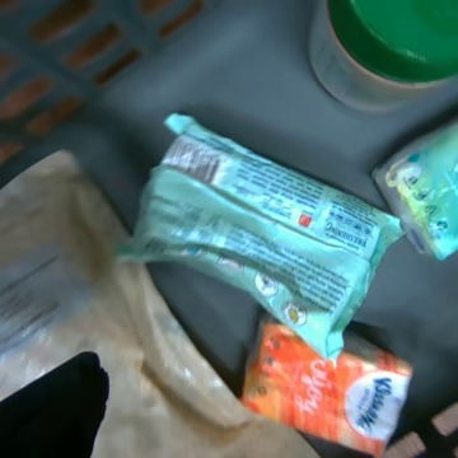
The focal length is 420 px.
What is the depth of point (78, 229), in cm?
19.4
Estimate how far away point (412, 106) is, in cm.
21.4
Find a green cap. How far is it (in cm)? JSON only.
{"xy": [415, 40], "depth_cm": 13.1}
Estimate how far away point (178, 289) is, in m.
0.222
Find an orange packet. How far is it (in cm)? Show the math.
Position in the image: (333, 398)
Edges: (252, 359), (400, 409)
Size in pixels = √((400 − 252)² + (409 − 359)²) = 156 px
Real size ≈ 7.7 cm
Depth = focal length × real size / size in pixels = 420 × 7.7 / 156 = 20.7 cm
